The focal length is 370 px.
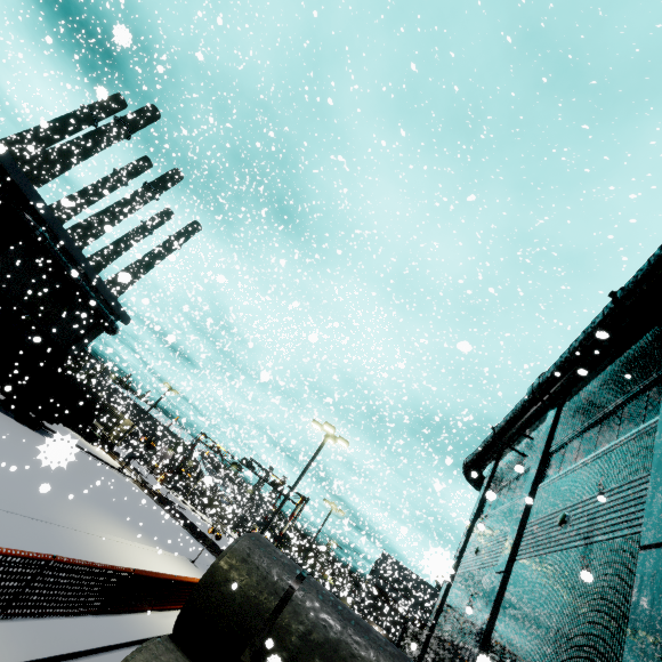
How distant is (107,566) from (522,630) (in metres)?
10.9

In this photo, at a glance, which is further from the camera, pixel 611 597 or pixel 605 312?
pixel 605 312

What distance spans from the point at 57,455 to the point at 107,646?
394 inches

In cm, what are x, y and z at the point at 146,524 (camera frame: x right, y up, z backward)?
(-1260, -1319, -2479)

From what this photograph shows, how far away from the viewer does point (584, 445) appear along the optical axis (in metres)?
12.6

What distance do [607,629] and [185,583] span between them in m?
12.4

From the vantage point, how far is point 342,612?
5982 millimetres

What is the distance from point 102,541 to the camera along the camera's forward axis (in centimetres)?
1396

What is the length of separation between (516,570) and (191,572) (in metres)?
17.1

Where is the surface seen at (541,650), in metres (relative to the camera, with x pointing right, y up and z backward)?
(4.98, -7.56, -8.87)

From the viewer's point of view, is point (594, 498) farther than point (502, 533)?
No

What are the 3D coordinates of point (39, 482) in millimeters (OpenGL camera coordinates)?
(-12744, -6600, -15730)

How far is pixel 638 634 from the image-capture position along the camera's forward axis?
20.1 ft

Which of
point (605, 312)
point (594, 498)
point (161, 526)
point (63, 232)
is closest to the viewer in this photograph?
point (594, 498)

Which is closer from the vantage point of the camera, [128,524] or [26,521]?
[26,521]

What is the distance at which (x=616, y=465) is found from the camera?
9.77 m

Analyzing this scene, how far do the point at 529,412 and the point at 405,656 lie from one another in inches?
470

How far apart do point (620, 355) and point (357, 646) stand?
1289 cm

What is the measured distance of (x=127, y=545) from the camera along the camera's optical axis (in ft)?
52.6

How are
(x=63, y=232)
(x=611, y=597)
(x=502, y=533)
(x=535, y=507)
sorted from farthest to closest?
(x=63, y=232) → (x=502, y=533) → (x=535, y=507) → (x=611, y=597)

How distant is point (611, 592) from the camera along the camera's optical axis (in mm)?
7575

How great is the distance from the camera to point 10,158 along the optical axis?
71.3ft

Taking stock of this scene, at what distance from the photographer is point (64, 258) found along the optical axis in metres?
26.7
